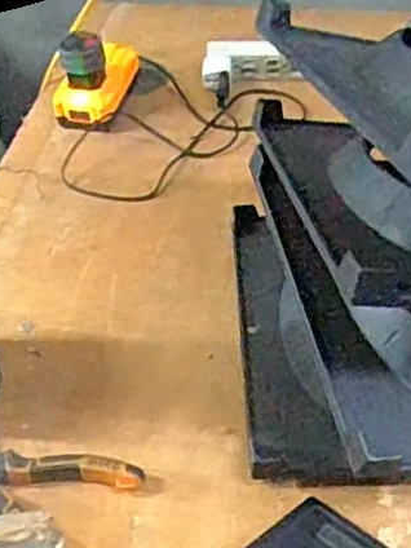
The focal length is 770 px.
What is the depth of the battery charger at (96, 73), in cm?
95.9
